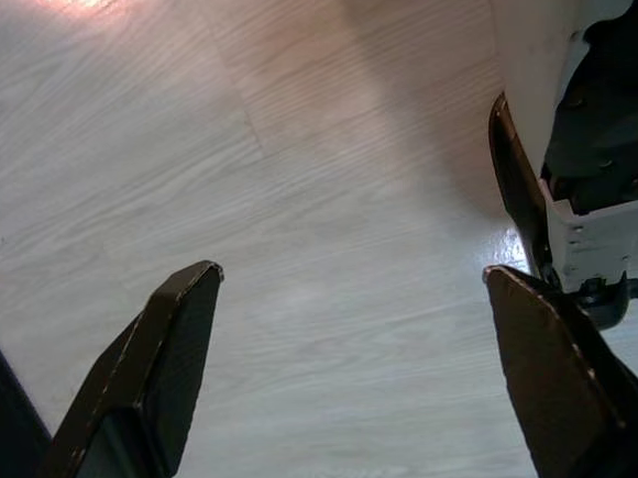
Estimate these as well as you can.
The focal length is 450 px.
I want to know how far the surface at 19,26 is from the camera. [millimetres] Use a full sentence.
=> Measured from the camera, the surface at 19,26 is 489mm away.
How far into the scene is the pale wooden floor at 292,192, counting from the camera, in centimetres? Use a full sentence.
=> The depth of the pale wooden floor at 292,192 is 49.9cm.
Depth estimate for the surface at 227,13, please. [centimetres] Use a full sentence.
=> The camera is separated from the surface at 227,13 by 43.5cm.
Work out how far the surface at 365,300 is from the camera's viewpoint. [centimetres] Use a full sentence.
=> The z-distance from the camera to the surface at 365,300 is 54.1cm.
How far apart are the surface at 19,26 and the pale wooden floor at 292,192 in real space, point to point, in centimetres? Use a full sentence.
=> The distance from the surface at 19,26 to the pale wooden floor at 292,192 is 34.9cm.
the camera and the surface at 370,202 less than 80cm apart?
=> Yep.
